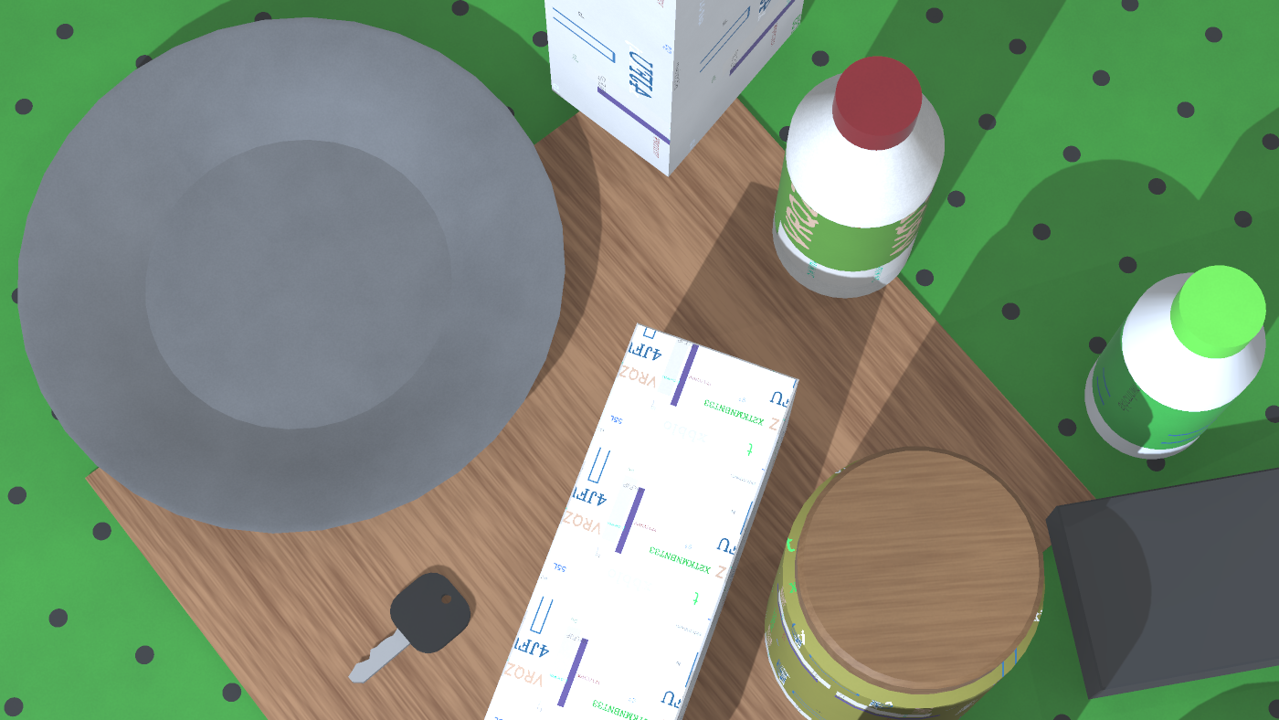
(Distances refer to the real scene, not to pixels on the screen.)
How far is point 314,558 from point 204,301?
0.114m

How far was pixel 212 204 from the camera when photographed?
2.877 feet

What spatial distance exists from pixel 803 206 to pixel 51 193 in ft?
0.978

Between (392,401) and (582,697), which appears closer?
(582,697)

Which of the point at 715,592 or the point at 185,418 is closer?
the point at 715,592

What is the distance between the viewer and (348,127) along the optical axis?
88.4 cm

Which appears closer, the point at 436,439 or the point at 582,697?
the point at 582,697

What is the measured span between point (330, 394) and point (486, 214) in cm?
9.5

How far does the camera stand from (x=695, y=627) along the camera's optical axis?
29.92 inches

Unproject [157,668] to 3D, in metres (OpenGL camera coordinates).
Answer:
(-0.183, -0.117, -0.828)

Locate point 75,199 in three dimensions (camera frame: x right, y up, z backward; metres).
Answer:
(-0.224, 0.064, -0.863)

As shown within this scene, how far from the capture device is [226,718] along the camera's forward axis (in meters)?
0.823

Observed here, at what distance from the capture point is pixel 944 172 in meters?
0.889

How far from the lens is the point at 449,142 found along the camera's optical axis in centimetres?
87.6

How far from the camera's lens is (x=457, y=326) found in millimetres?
860

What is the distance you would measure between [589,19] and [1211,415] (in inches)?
10.67

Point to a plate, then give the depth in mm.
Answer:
(290, 275), 868 mm

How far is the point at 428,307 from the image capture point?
86.4 centimetres

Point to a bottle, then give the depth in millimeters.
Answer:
(857, 178), 772 millimeters
